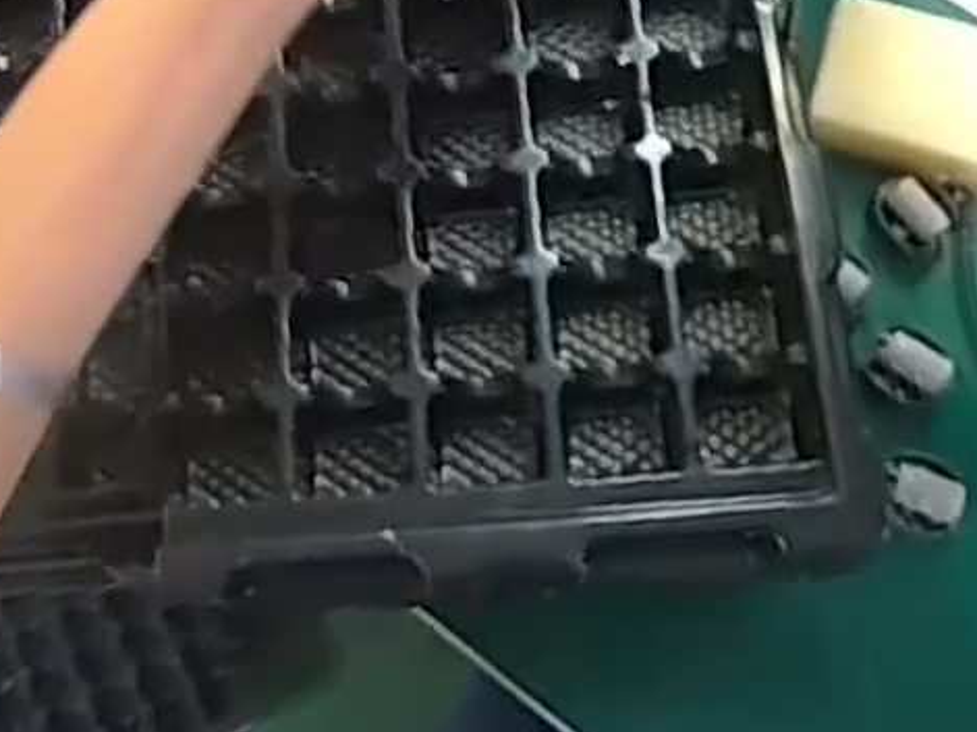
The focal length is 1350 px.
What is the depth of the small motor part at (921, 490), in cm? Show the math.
Opposite edges: (886, 495), (968, 495)
Real span ≈ 2.6 cm
Apparent span = 968 − 886 = 82 px
Distance from the camera = focal length × real span ÷ apparent span = 1350 × 2.6 ÷ 82 = 42.8 cm
